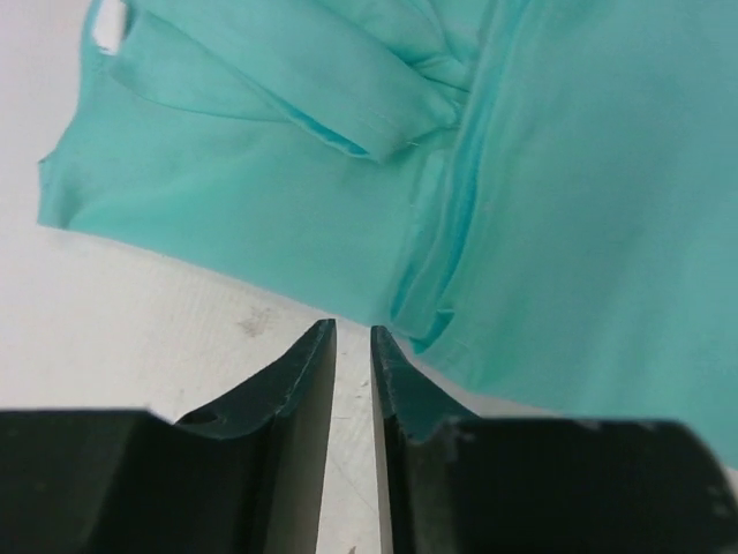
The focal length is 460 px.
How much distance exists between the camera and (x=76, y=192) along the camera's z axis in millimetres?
267

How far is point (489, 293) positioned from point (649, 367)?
75mm

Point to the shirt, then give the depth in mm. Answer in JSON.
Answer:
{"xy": [554, 173], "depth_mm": 203}

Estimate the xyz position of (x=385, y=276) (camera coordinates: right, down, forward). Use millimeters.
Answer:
(9, -3, 222)

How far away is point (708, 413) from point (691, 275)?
0.06 meters

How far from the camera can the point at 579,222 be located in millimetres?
201

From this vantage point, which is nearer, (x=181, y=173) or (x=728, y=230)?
(x=728, y=230)

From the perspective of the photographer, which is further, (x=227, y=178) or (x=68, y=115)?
(x=68, y=115)

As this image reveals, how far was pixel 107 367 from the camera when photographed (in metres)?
0.26

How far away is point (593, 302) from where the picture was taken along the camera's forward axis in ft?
0.66

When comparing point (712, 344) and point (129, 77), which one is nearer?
point (712, 344)

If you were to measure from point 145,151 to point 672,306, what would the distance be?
0.28 meters

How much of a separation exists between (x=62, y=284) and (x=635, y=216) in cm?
31.1

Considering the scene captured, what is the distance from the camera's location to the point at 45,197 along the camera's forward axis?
273 mm

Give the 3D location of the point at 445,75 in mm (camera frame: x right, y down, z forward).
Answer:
(38, -98, 214)

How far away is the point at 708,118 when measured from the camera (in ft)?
0.62

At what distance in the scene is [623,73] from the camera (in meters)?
0.20

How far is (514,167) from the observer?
20.7 cm
